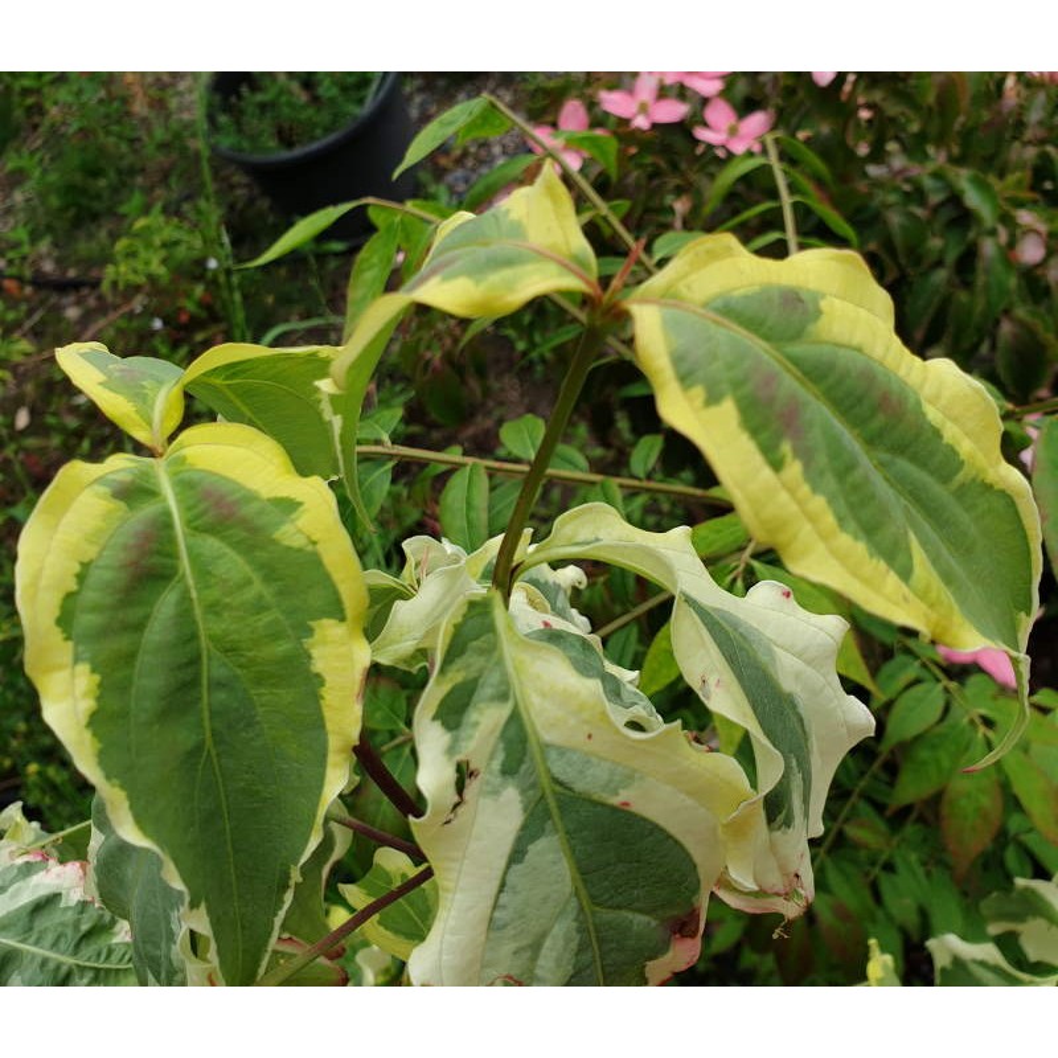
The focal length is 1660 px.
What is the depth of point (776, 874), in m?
0.310
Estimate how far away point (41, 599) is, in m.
0.272
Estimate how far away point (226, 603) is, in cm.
27.9
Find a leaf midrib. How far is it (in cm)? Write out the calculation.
Pixel: (203, 683)
Edges: (159, 460), (238, 948)
Size in the image = sqrt((238 - 159)^2 + (948 - 460)^2) = 494 px
Actual size: about 8.4 cm
Depth = focal length * actual size / size in the image = 1660 * 8.4 / 494 = 28.2 cm
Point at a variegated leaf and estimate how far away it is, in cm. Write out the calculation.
Pixel: (203, 665)
Edges: (171, 447), (258, 971)
Size in the image = sqrt((258 - 171)^2 + (971 - 447)^2) = 531 px
Actual size: about 8.9 cm
Depth = focal length * actual size / size in the image = 1660 * 8.9 / 531 = 27.8 cm
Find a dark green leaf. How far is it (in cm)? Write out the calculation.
Pixel: (139, 902)
Edges: (95, 798), (175, 984)
Size in the image = sqrt((175 - 95)^2 + (984 - 798)^2) = 202 px
Actual size: about 4.0 cm
Depth = focal length * actual size / size in the image = 1660 * 4.0 / 202 = 32.9 cm
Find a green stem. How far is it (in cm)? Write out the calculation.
Pixel: (549, 474)
Edges: (356, 447), (729, 500)
Size in the image = sqrt((729 - 356)^2 + (500 - 447)^2) = 377 px
Actual size: about 10.1 cm
Depth = focal length * actual size / size in the image = 1660 * 10.1 / 377 = 44.5 cm
